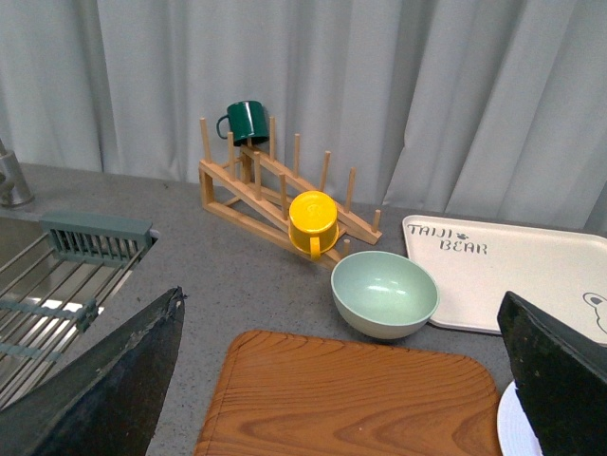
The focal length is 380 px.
(1) I'd like the distance from the camera to the wooden board seen at (345,398).
A. 15.6 in
B. 8.6 in
Solution: A
(2) i need the depth for the sink rack seen at (57,285)
A. 41.8 in
B. 24.7 in
Solution: B
(3) Checking: how far is the spot at (238,417) from my camera right now?
A. 14.6 in
B. 29.8 in
C. 60.8 in
D. 7.2 in
Solution: A
(4) Need depth of the spot at (589,413) from the camera.
A. 4.3 in
B. 2.8 in
C. 6.6 in
Solution: B
(5) Which one is more distant from the lens: the green mug seen at (247,120) or the spot at (528,322)?
A. the green mug seen at (247,120)
B. the spot at (528,322)
Solution: A
(6) The spot at (535,236) — depth?
A. 28.0 in
B. 18.7 in
C. 41.9 in
Solution: A
(7) What's the camera depth reading for the spot at (527,276)?
A. 23.9 in
B. 14.4 in
C. 8.7 in
Solution: A
(8) Seen from the camera, which is farther off, the spot at (463,389) or the spot at (335,71)?
A. the spot at (335,71)
B. the spot at (463,389)
Solution: A
